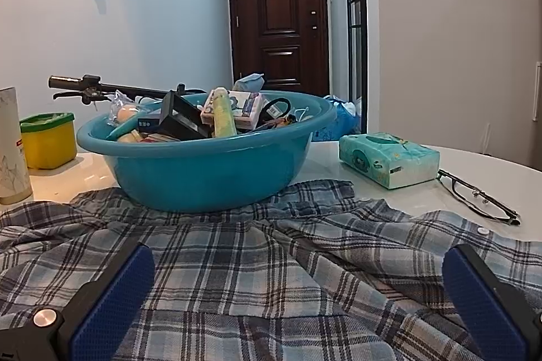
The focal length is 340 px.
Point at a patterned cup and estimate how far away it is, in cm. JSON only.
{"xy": [0, 145], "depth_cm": 35.3}
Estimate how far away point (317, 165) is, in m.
0.505
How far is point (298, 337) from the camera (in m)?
0.196
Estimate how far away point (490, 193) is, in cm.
38.6
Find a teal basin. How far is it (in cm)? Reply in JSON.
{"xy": [203, 170], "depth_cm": 32.1}
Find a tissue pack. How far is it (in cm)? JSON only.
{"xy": [390, 161], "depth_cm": 40.3}
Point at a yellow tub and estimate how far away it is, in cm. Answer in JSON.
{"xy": [48, 140], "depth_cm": 49.8}
